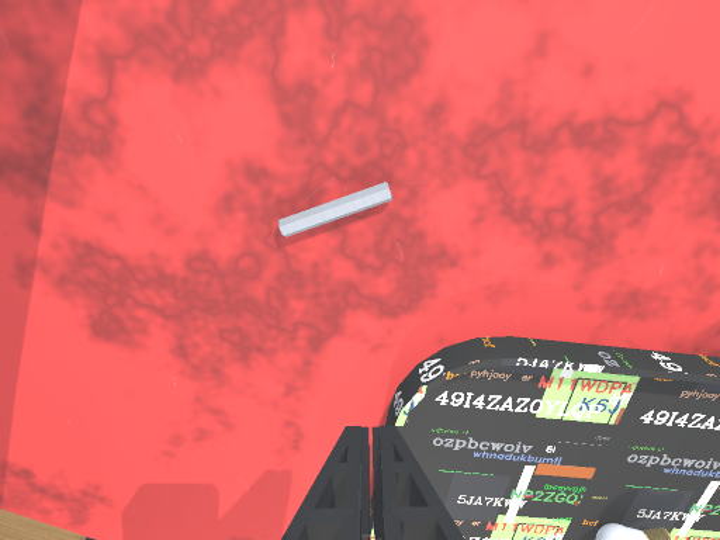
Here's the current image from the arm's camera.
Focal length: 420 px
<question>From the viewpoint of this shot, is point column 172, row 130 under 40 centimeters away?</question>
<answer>Yes</answer>
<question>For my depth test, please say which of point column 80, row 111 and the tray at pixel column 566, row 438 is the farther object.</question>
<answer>Between point column 80, row 111 and the tray at pixel column 566, row 438, the object deeper in the scene is the tray at pixel column 566, row 438.</answer>
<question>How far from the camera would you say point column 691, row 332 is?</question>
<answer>The depth of point column 691, row 332 is 21.6 centimeters.</answer>
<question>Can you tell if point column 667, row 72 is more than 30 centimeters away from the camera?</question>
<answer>No</answer>
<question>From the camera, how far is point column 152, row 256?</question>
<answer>The camera is separated from point column 152, row 256 by 19.7 centimeters.</answer>
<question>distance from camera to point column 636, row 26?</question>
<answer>In camera coordinates, point column 636, row 26 has a depth of 16.0 centimeters.</answer>
